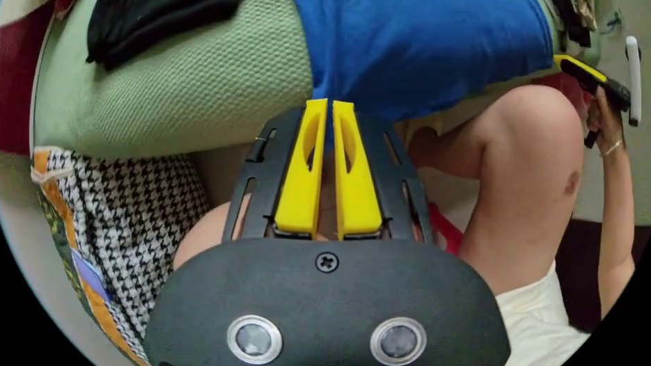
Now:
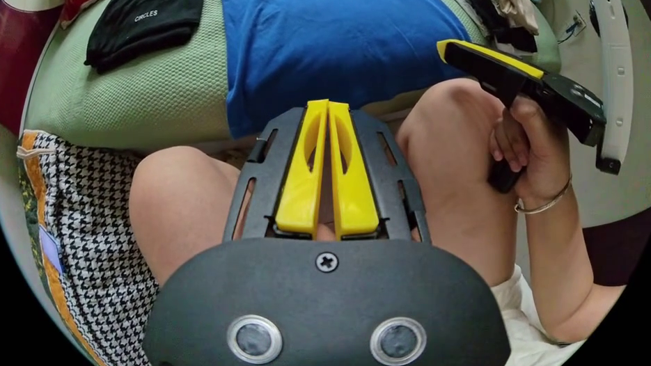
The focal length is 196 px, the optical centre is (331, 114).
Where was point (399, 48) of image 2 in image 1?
[501, 38]
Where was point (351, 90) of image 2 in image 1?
[453, 86]
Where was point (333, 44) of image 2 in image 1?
[443, 29]
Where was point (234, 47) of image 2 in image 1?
[314, 23]
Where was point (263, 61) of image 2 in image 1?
[360, 46]
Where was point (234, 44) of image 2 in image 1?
[312, 18]
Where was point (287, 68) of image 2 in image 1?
[392, 57]
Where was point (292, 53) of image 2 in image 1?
[398, 36]
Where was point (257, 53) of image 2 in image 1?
[350, 35]
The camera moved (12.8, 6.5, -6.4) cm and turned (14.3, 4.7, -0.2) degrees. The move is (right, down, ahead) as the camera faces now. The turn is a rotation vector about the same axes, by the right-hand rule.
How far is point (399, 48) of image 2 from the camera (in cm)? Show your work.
Same point in image 1: (501, 38)
Lens distortion: too large to triangulate
Depth by eye ≈ 34.3 cm
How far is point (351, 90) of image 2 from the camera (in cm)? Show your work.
Same point in image 1: (453, 86)
Lens distortion: too large to triangulate
Depth by eye ≈ 34.7 cm
